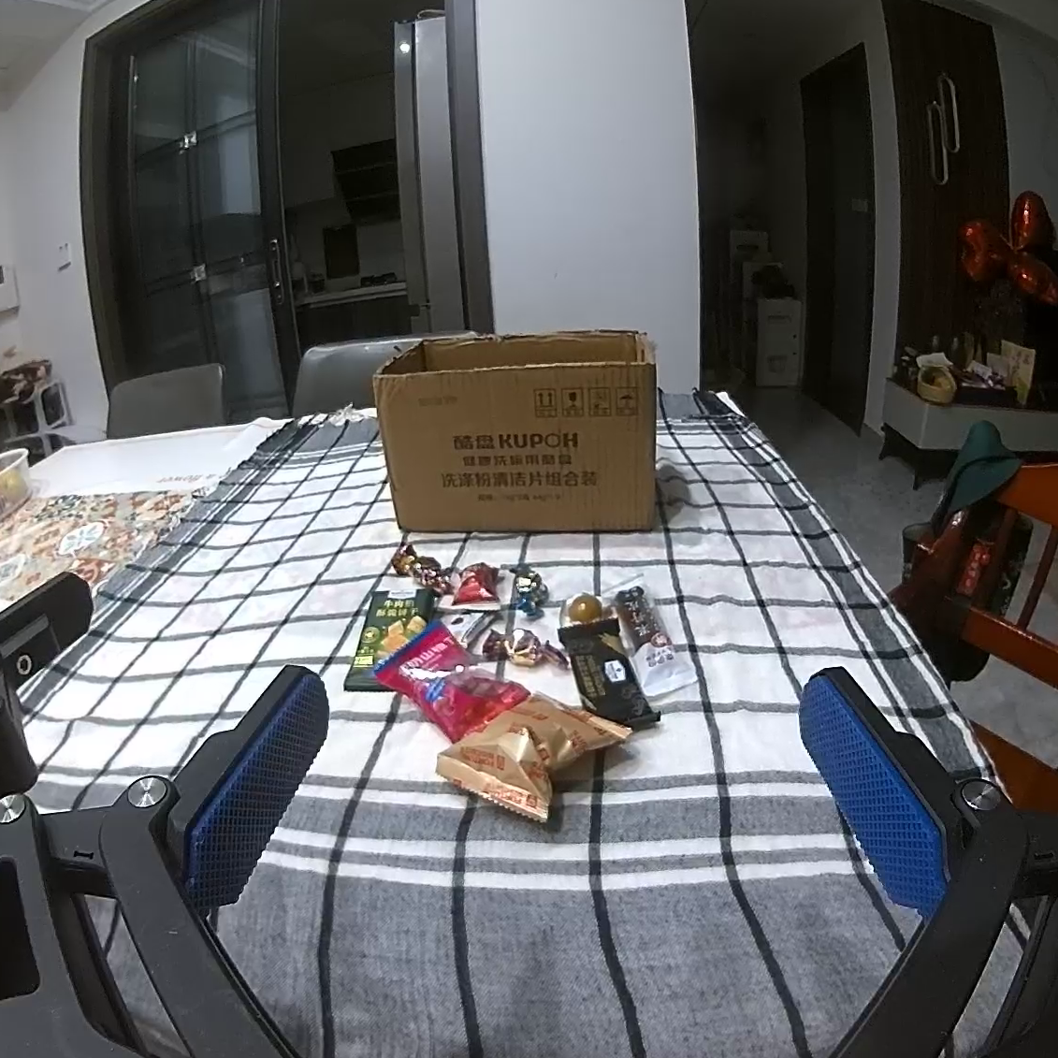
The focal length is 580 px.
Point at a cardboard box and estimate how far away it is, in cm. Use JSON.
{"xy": [500, 430], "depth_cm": 46.5}
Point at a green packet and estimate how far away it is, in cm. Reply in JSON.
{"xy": [397, 615], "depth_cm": 37.6}
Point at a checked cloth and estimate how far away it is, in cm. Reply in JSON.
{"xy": [693, 911], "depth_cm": 19.5}
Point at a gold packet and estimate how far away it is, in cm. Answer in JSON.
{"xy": [506, 760], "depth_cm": 24.7}
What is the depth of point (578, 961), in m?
0.178
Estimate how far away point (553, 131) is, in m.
1.350
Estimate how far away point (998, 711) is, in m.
1.019
